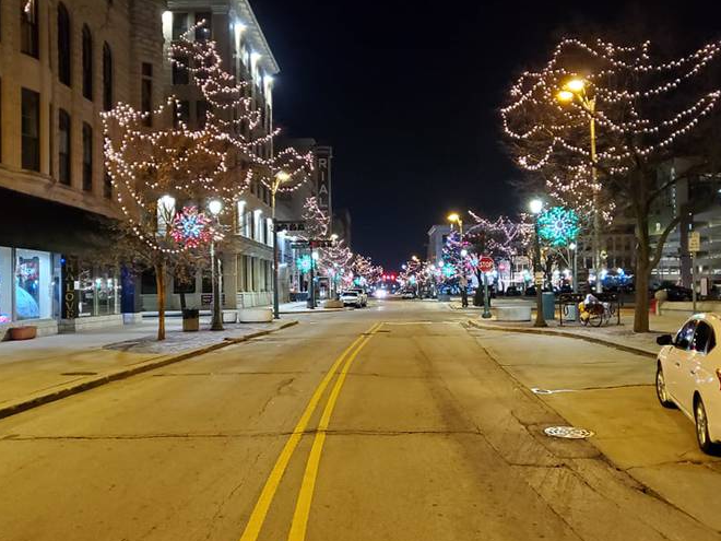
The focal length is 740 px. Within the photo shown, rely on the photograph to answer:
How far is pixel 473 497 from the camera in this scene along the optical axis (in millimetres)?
6498

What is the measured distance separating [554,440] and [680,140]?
16463 mm

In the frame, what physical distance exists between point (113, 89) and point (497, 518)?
31.8 meters

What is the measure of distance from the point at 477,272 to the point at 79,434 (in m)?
49.3

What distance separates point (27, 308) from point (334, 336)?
10943 mm

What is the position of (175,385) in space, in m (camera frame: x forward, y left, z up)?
(14.26, 3.57, -2.22)

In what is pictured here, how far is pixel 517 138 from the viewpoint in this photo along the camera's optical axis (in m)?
24.3

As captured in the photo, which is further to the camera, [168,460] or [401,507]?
[168,460]

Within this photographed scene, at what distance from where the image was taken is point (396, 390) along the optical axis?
13.0m

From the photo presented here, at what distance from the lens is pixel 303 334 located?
2875 centimetres

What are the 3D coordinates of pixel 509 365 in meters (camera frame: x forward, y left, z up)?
(16.91, -3.41, -2.18)

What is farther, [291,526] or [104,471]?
[104,471]

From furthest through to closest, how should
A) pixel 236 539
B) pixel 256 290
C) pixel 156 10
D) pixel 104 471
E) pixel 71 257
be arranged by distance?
pixel 256 290
pixel 156 10
pixel 71 257
pixel 104 471
pixel 236 539

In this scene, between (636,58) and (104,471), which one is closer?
(104,471)

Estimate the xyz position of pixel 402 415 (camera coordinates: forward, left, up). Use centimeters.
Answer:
(1050, -60, -207)

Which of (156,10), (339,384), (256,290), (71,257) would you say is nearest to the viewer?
(339,384)

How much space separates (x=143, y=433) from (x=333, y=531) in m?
4.73

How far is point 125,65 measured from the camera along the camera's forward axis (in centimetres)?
3470

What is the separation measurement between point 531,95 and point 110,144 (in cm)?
1785

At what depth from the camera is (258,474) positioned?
727 cm

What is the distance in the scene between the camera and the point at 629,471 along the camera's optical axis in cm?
747

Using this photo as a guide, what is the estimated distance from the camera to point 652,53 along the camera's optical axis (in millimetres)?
21630

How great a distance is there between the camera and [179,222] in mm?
24520
